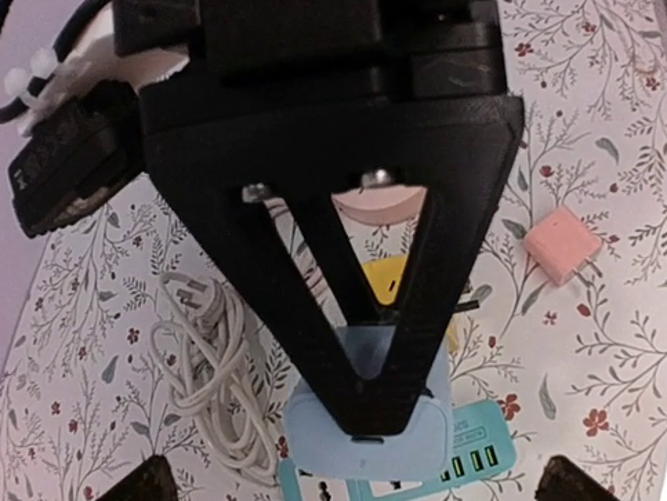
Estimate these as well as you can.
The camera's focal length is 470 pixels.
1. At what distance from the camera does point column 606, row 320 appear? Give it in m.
Maybe 0.290 metres.
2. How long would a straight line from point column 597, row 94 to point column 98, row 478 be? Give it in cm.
Roughly 59.2 centimetres in a straight line.
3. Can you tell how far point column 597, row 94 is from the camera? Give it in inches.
14.1 inches from the camera.
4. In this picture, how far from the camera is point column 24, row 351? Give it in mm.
Depth: 501 millimetres.
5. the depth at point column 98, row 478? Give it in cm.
Roughly 39.0 centimetres.
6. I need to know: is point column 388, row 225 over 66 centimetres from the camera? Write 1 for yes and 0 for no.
0
